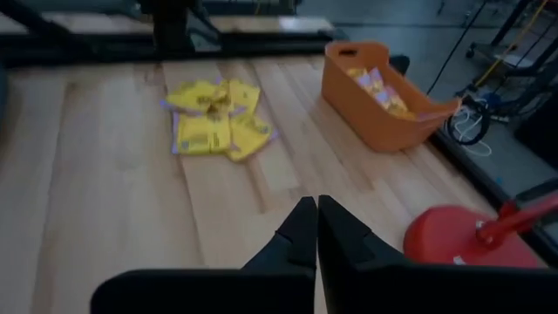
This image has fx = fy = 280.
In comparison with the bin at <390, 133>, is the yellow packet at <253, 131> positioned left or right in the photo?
left
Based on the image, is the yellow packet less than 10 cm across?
yes
